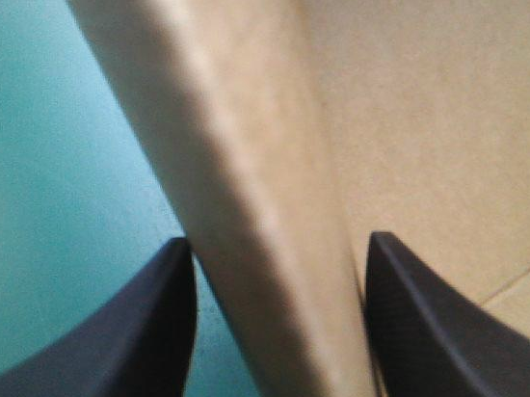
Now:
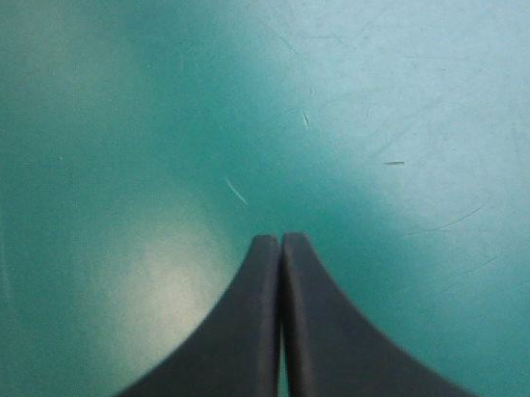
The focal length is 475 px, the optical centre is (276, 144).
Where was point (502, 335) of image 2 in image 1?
out of view
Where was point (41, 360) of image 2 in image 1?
out of view
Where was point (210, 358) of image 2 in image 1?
on the gripper
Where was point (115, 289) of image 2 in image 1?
out of view
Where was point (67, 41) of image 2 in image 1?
out of view
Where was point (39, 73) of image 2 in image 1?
out of view
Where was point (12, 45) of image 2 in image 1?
out of view
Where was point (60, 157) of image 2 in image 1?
out of view
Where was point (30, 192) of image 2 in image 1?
out of view
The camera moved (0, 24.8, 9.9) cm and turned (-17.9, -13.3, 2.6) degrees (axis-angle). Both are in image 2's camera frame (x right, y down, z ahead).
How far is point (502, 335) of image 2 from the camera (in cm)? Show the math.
Match in image 1: out of view, so can't triangulate
Depth ~ 22.7 cm
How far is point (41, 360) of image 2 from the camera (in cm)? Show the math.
Match in image 1: out of view, so can't triangulate
Depth ~ 26.1 cm
